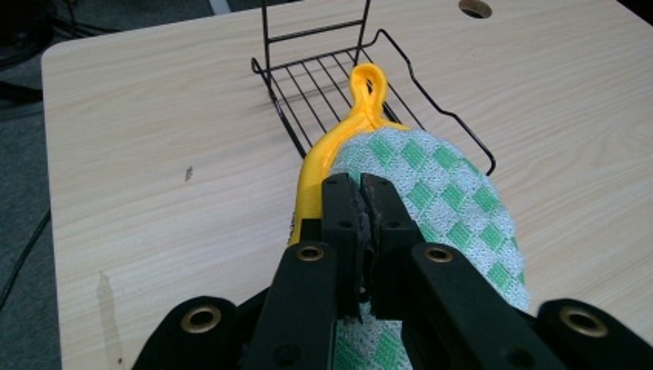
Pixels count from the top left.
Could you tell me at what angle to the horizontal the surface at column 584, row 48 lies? About 0°
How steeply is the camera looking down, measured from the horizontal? About 60°
